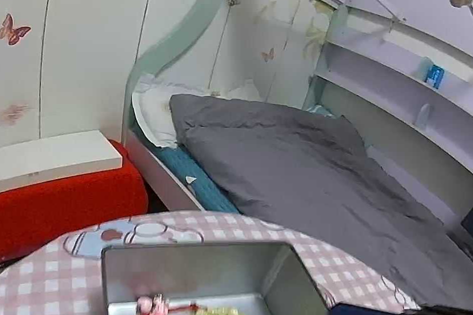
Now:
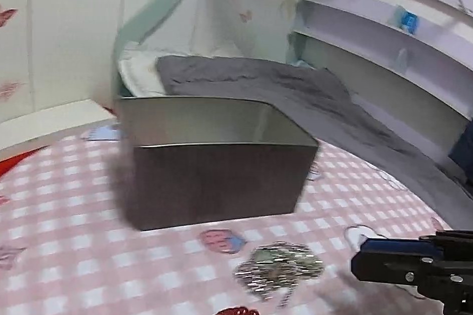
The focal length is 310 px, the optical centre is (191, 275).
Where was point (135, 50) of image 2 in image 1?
[150, 83]
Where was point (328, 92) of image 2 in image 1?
[344, 144]
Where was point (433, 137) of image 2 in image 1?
[448, 199]
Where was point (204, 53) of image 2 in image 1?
[221, 93]
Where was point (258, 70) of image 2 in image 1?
[276, 117]
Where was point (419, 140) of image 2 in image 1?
[431, 201]
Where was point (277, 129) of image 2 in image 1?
[295, 284]
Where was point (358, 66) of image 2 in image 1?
[377, 117]
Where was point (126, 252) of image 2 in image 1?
out of view
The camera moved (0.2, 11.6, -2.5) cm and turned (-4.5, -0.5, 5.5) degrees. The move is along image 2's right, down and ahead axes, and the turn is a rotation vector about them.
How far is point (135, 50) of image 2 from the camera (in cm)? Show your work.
In image 1: (150, 83)
Lens distortion: too large to triangulate
Estimated depth ≈ 109.0 cm
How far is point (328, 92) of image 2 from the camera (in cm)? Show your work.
In image 1: (344, 144)
Lens distortion: too large to triangulate
Estimated depth ≈ 126.1 cm
